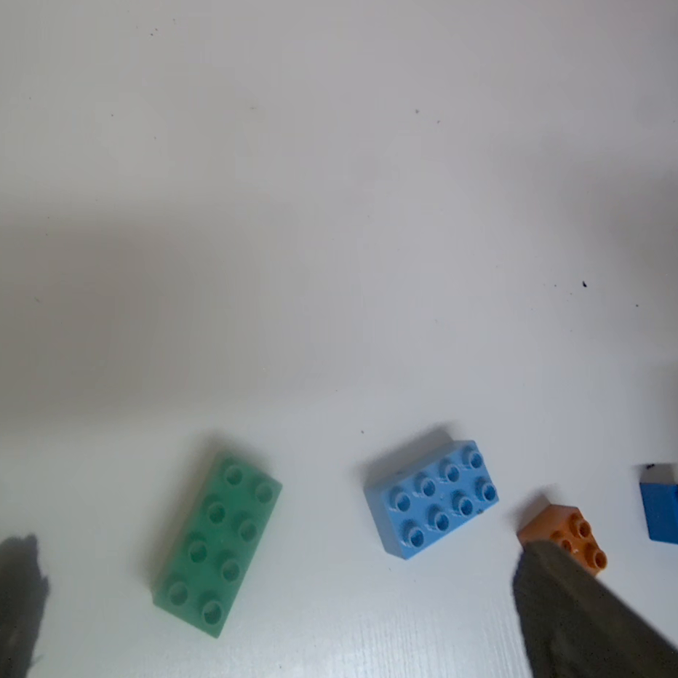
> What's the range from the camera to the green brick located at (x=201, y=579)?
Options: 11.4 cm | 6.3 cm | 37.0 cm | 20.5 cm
20.5 cm
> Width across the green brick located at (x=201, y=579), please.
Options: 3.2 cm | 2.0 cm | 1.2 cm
3.2 cm
